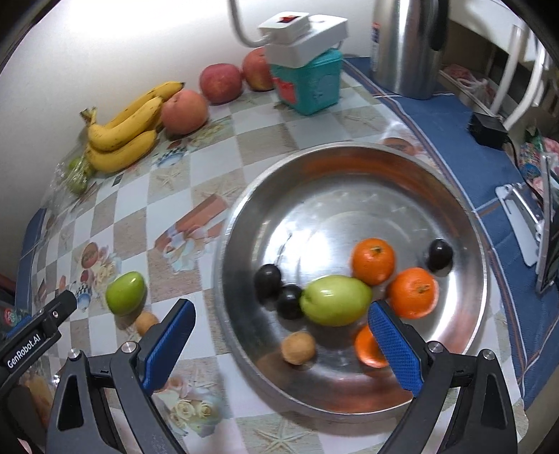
What's the z-distance of the point at <355, 270> from the camera? -> 0.156 meters
Is the point at <117, 125> less than 0.2 meters from the camera? -> no
The point at <137, 146> — depth? -> 0.275 meters
quick q: the point at <299, 143> farther from cam than the point at <226, 118>? -> no
